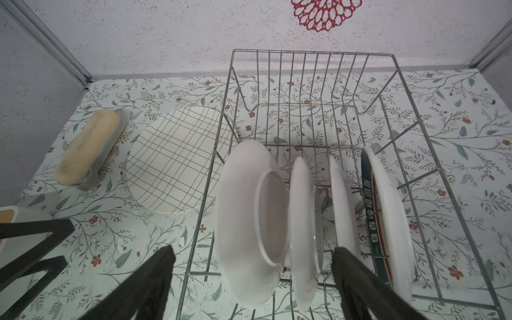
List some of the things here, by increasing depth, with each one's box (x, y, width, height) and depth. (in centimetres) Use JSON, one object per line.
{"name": "white plate", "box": [363, 146, 52, 158], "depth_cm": 15.3}
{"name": "white plate", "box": [329, 155, 32, 104], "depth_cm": 17.3}
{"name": "white plate", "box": [289, 157, 34, 156], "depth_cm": 17.8}
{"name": "white plate", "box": [215, 140, 74, 169], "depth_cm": 18.6}
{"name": "beige sponge brush", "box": [53, 110, 73, 81], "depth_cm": 36.5}
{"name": "white plate", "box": [126, 107, 105, 106], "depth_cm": 39.8}
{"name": "metal wire dish rack", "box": [176, 49, 329, 271], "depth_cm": 45.5}

